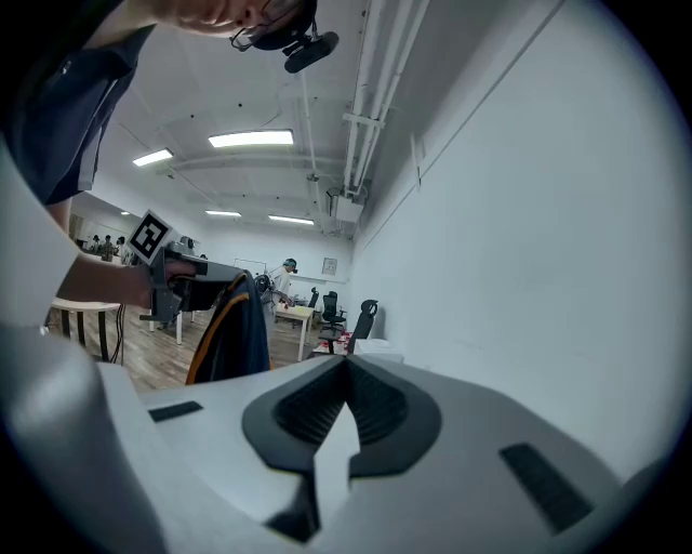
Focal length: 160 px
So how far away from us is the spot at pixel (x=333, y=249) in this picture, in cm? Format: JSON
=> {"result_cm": 485.5}
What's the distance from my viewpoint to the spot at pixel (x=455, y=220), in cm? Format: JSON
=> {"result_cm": 69.8}
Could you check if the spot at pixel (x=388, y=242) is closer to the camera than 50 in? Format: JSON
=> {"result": false}
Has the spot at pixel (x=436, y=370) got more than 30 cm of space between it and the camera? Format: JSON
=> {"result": true}
